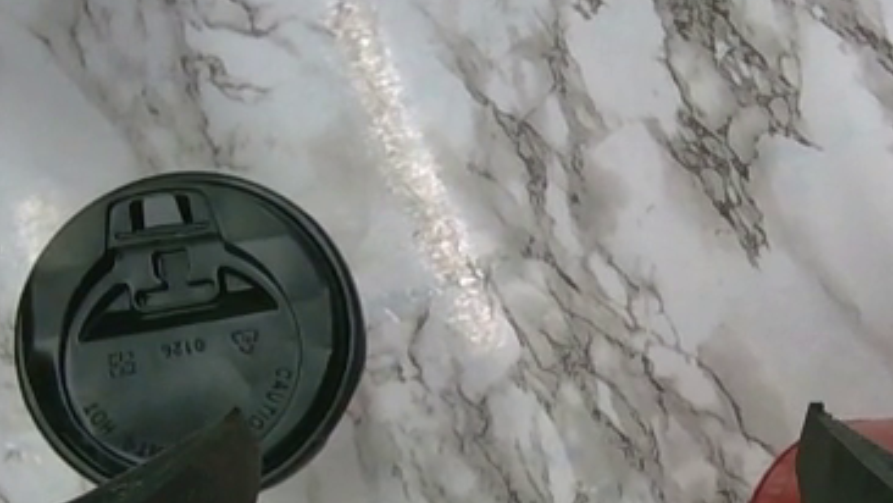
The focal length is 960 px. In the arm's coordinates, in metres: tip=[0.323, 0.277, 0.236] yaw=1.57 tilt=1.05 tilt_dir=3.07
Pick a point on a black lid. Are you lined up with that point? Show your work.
Black lid: at (191, 301)
Going straight down, the gripper lands at: (469, 470)
Error right in the image: about -0.076 m
Error up in the image: about 0.041 m
Image right, in the arm's axes = (cos(yaw), sin(yaw)) = (cos(1.57), sin(1.57)) = (0.001, 1.000)
Image up, in the arm's axes = (-sin(yaw), cos(yaw)) = (-1.000, 0.001)
Move = error right * image right + error up * image up = -0.076 * (0.001, 1.000) + 0.041 * (-1.000, 0.001) = (-0.041, -0.076) m
Goal = tip + move = (0.323, 0.277) + (-0.041, -0.076) = (0.282, 0.201) m
Length of the move = sqrt((-0.041)^2 + (-0.076)^2) = 0.086 m
Lined up (within 0.02 m)? 0.086 >= 0.02, so no
